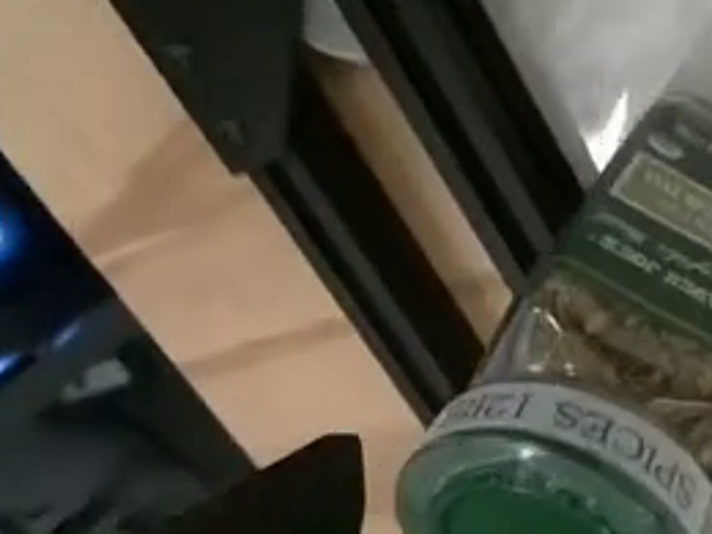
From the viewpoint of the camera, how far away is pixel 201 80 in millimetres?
218

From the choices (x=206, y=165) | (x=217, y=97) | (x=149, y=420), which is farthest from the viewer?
(x=149, y=420)

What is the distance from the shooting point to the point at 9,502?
2.471 metres

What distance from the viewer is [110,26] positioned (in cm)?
25.6

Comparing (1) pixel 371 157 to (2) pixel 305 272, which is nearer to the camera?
(1) pixel 371 157

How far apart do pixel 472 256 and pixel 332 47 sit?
64 millimetres

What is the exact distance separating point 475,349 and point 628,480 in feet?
0.460

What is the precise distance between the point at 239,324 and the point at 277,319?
17 millimetres

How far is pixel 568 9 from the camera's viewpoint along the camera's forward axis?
18.0 centimetres

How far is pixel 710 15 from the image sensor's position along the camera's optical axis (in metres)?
0.164

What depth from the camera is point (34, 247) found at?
1.819m

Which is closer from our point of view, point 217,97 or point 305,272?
point 217,97

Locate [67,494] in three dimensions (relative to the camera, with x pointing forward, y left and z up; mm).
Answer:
(2304, 672, -549)

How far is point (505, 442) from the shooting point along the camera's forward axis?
0.109 metres

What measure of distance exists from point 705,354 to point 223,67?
0.132 meters

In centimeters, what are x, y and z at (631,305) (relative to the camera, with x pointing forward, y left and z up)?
(12.8, -4.1, -0.6)

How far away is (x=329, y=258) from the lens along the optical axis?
236mm

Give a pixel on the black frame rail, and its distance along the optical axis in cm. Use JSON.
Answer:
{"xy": [458, 113], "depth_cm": 18.9}
